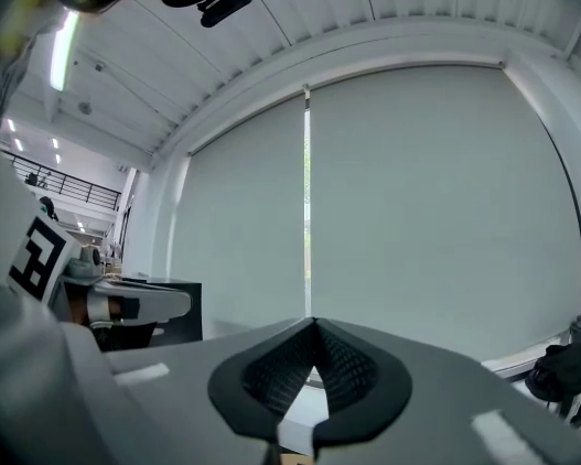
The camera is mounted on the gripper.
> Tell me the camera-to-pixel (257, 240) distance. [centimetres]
107.8 cm.
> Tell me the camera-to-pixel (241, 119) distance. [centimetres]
151.9 cm.
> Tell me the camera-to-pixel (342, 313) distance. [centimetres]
71.9 cm.
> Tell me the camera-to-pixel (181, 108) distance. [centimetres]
163.5 cm.
